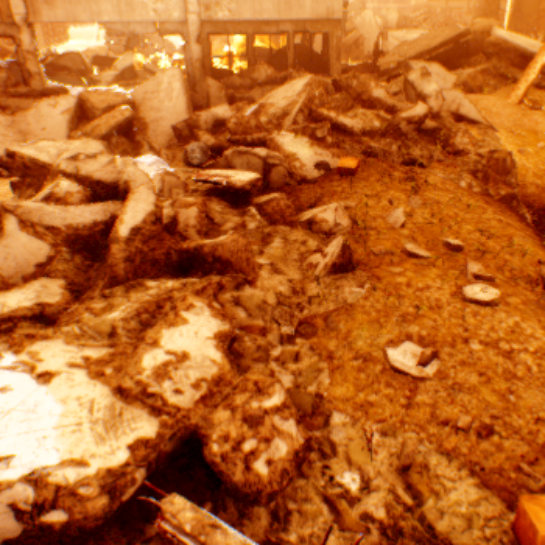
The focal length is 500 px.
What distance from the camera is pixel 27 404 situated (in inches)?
174

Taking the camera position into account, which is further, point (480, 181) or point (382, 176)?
point (480, 181)

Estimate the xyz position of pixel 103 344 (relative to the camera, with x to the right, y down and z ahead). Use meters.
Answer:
(-1.65, 0.70, 5.32)

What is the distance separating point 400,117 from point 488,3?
24083 mm

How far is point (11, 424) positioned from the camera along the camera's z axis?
420 cm

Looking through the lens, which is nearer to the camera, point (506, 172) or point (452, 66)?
point (506, 172)

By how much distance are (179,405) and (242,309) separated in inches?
69.2

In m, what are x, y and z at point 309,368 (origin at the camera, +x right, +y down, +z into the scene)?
(0.45, 1.06, 5.71)

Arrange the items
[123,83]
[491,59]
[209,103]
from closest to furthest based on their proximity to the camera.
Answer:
[209,103]
[491,59]
[123,83]

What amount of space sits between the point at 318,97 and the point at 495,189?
17.1 ft

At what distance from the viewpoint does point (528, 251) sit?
820 cm

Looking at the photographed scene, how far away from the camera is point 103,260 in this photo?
7104 millimetres

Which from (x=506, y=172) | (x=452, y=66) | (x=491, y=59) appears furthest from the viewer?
(x=452, y=66)

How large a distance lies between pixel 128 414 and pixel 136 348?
96 centimetres

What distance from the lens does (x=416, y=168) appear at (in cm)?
1091

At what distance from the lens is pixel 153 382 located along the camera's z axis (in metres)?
4.83

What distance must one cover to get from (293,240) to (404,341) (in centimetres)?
267

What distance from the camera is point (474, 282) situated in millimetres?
6842

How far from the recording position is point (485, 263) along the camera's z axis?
741cm

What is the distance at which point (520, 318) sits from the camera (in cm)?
615

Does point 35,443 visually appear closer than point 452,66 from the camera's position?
Yes

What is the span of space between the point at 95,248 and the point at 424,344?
4568mm

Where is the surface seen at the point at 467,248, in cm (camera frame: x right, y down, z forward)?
(319, -40, 776)
